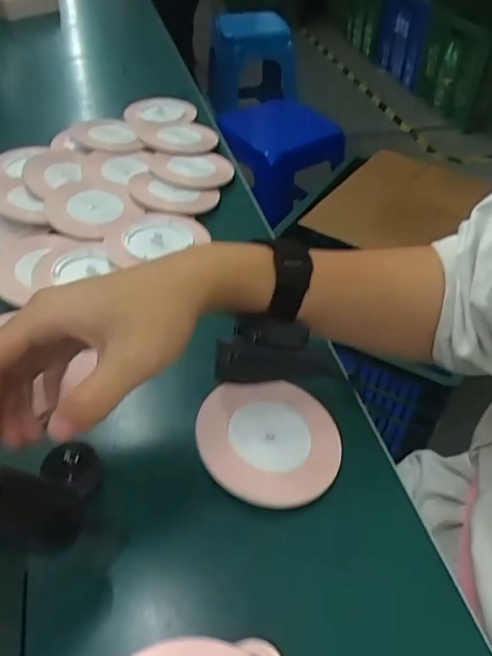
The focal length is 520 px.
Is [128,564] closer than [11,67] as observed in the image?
Yes

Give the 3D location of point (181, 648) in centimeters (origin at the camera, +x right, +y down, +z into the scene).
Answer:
(-3.0, 14.9, 24.1)

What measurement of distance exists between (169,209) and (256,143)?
91.7cm

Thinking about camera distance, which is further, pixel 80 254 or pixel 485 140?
pixel 485 140

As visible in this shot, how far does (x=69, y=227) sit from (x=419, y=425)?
0.693 meters

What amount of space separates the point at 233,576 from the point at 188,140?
1.698ft

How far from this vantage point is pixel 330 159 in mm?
1287

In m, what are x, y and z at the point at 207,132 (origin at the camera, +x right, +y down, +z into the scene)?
(-0.050, -0.255, 0.680)

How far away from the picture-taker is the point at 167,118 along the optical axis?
725 mm

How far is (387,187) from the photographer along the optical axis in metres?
1.145

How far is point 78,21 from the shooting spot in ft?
3.903

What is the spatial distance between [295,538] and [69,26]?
1270mm

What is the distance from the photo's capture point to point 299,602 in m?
0.302

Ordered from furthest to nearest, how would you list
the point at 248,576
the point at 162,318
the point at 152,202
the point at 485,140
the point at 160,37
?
the point at 485,140, the point at 160,37, the point at 152,202, the point at 248,576, the point at 162,318

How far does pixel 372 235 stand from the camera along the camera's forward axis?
1.183m

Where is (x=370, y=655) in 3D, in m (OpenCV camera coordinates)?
(0.068, 0.177, 0.282)

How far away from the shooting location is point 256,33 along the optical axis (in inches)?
67.54

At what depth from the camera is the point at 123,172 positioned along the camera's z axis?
1.969 ft

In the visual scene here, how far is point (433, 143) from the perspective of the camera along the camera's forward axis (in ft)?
7.091

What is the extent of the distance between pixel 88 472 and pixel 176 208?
31.1 centimetres

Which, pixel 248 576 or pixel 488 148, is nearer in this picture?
pixel 248 576

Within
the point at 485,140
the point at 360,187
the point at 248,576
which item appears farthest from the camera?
the point at 485,140

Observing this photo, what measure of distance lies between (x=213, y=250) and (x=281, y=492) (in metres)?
0.161
